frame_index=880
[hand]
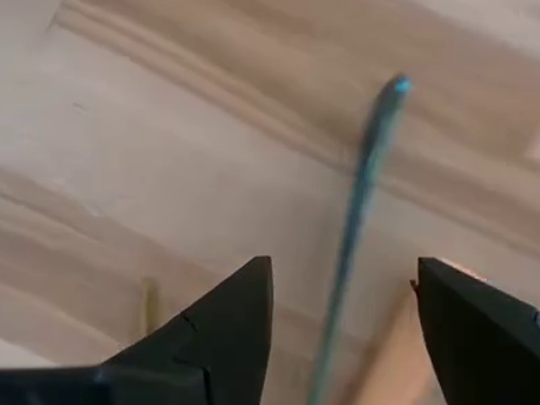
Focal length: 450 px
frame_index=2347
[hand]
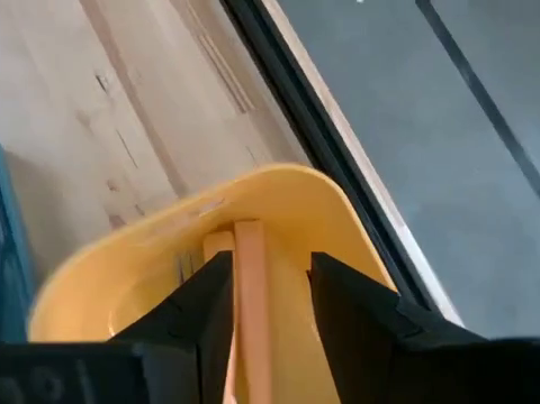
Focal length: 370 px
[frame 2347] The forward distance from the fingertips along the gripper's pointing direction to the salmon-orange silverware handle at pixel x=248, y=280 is 0.086 meters.
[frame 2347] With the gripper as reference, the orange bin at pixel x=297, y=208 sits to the right.
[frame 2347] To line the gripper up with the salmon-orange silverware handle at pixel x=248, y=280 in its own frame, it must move 0.061 meters down.
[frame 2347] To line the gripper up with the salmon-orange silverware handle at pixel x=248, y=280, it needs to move 0.007 meters to the left.
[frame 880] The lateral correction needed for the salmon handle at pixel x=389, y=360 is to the right.
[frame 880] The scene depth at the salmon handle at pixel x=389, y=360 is 0.152 meters.
